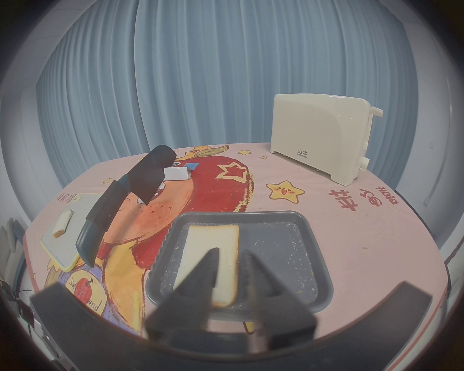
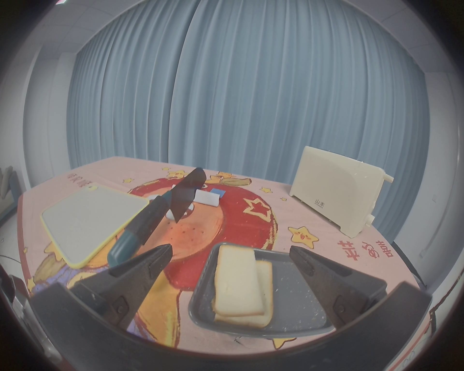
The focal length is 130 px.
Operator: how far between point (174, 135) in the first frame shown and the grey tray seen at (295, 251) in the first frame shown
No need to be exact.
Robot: 105 cm
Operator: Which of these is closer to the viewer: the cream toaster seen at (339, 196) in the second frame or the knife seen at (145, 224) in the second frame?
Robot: the knife
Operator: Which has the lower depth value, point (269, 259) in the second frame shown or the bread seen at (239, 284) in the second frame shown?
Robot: the bread seen at (239, 284) in the second frame shown
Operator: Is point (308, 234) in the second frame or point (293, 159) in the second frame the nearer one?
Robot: point (308, 234) in the second frame
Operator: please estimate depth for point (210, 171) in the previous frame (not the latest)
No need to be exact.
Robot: 27 cm
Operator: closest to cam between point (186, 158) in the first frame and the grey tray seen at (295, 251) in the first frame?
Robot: the grey tray seen at (295, 251) in the first frame
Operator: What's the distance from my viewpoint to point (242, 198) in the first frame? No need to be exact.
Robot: 19 cm
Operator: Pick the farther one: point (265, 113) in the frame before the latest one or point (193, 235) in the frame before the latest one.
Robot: point (265, 113) in the frame before the latest one
